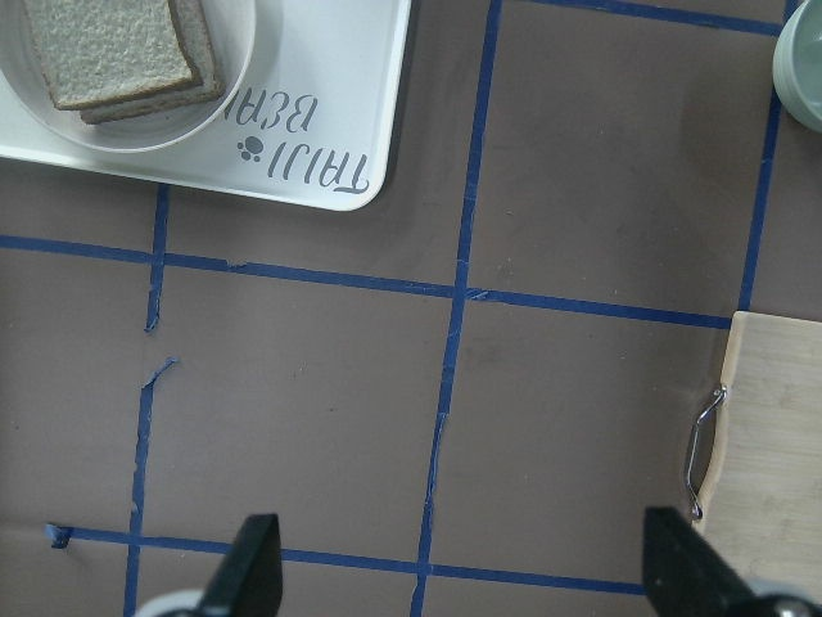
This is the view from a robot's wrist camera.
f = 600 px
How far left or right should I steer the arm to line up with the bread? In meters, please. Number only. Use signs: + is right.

-0.232

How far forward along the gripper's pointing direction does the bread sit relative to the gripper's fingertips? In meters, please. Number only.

0.284

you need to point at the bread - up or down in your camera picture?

up

